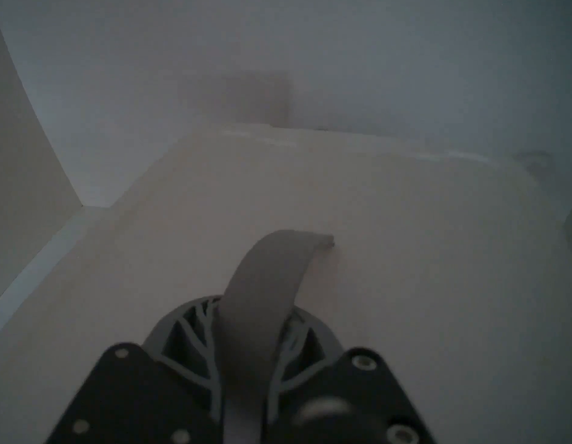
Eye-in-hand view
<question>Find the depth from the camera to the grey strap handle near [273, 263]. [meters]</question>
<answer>0.116 m</answer>
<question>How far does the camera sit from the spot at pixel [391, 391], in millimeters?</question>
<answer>72 mm</answer>
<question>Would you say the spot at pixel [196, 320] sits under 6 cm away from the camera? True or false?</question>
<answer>False</answer>
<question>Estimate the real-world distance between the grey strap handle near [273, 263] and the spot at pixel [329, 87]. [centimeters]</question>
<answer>33.2 cm</answer>
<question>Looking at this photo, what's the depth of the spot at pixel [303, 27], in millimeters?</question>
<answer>335 mm</answer>
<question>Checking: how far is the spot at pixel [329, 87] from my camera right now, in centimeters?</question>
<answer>38.0 cm</answer>
